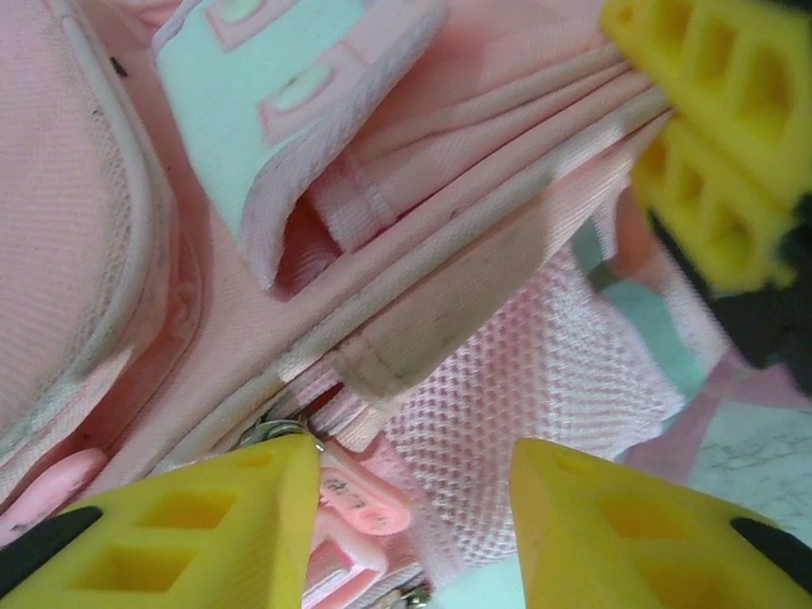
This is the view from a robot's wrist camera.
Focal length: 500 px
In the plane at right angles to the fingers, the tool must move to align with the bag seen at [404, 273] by 0.1 centimetres to the left and 3.4 centimetres up.
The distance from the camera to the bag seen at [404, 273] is 8.7 centimetres.
